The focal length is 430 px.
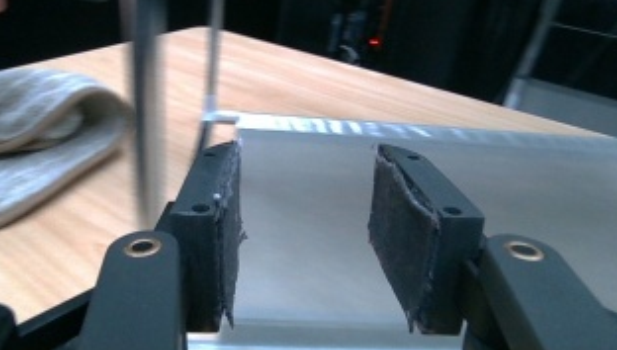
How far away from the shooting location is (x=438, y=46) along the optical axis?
1658 mm

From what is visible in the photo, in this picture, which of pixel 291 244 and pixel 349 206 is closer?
pixel 291 244

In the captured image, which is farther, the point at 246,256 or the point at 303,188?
the point at 303,188

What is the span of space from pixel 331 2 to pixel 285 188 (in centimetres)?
138.4

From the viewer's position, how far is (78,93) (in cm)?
31.1

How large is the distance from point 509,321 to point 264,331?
17.4cm

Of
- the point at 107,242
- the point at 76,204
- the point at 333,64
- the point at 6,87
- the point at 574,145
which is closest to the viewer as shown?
the point at 107,242

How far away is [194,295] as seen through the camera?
0.250ft

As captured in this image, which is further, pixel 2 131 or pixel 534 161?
pixel 534 161

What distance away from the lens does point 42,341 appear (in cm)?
6.0

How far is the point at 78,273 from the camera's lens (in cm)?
23.0

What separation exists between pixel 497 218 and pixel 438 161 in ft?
0.273

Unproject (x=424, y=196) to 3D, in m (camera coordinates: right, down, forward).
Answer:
(0.021, 0.004, 0.083)

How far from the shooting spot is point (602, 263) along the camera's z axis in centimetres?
30.5

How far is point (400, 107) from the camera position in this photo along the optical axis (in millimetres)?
503

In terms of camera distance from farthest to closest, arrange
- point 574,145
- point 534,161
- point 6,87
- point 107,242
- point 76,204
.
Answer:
1. point 574,145
2. point 534,161
3. point 6,87
4. point 76,204
5. point 107,242

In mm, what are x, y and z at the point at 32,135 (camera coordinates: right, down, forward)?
(-200, -29, 294)

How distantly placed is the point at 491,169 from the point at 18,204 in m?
0.376

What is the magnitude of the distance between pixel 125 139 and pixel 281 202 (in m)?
0.153

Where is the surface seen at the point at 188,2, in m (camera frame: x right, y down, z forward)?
(-0.417, -0.600, 1.451)

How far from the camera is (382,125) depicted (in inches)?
17.50

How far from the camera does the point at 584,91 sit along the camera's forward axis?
1642mm

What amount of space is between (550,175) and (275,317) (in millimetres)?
303
